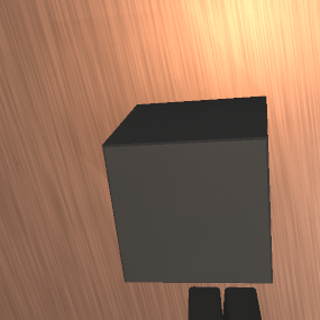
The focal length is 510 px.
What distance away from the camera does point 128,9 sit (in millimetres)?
211

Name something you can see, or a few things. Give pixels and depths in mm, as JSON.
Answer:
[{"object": "cube", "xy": [192, 191], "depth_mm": 174}]

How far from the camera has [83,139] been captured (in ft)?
0.772

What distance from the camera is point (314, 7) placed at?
198 mm

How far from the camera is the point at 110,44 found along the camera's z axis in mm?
217
